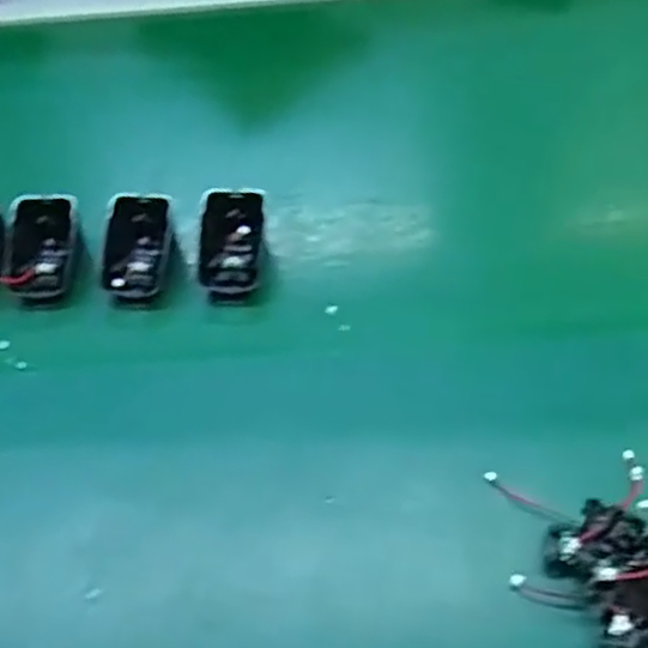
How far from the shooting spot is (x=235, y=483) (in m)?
0.46

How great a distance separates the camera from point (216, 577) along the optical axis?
434 mm

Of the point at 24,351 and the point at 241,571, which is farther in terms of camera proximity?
the point at 24,351

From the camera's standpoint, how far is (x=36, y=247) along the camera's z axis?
22.02 inches

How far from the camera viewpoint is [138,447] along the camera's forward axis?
0.48 meters

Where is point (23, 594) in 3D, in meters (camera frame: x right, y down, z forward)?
(-0.158, 0.142, 0.436)

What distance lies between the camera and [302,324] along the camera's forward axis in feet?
1.74

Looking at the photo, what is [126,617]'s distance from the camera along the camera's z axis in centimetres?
42.7

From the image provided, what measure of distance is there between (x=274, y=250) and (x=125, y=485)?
188 mm

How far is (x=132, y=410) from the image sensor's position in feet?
1.63

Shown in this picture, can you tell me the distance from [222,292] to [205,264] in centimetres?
2.2

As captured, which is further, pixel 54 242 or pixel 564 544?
pixel 54 242

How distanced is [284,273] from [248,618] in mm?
223

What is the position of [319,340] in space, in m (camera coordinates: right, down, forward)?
(-0.003, 0.010, 0.520)

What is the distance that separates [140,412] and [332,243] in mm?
170

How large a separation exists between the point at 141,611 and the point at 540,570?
204mm

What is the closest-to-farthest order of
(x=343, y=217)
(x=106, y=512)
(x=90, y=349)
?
(x=106, y=512) → (x=90, y=349) → (x=343, y=217)

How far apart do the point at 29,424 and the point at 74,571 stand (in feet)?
0.32

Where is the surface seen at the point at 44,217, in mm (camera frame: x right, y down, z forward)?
(-190, -72, 558)

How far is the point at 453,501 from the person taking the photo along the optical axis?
1.456 feet

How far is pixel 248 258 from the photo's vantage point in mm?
541

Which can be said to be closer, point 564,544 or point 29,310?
point 564,544

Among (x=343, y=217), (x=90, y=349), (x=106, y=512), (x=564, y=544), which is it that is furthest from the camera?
(x=343, y=217)
